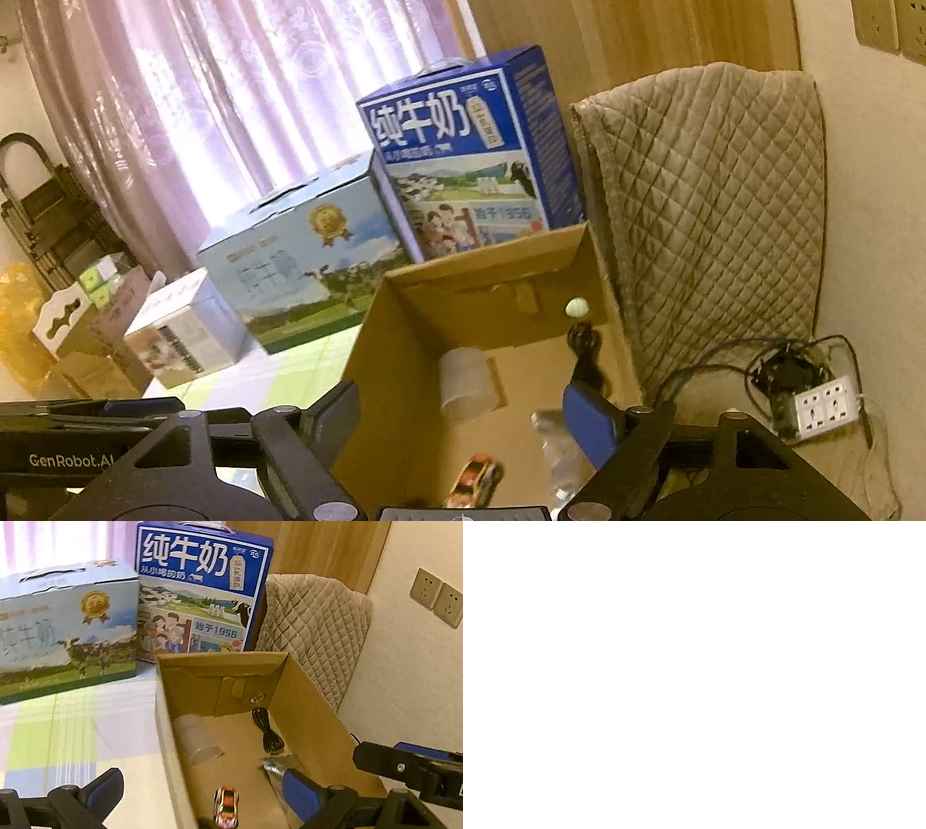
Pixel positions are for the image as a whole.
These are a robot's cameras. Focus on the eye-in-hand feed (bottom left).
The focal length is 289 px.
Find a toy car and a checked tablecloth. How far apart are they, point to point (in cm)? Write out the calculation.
Toy car: at (226, 802), depth ≈ 35.6 cm
Checked tablecloth: at (30, 739), depth ≈ 39.8 cm
Offset in the image plane ≈ 31.4 cm
Depth offset = 39.8 − 35.6 = 4.2 cm
Total distance = √(offset in the image plane² + depth offset²) = √(31.4² + 4.2²) = 31.7 cm
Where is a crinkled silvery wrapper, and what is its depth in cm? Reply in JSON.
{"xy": [275, 766], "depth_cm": 38.1}
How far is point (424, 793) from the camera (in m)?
0.129
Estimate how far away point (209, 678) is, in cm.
43.2
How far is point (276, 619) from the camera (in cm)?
61.0
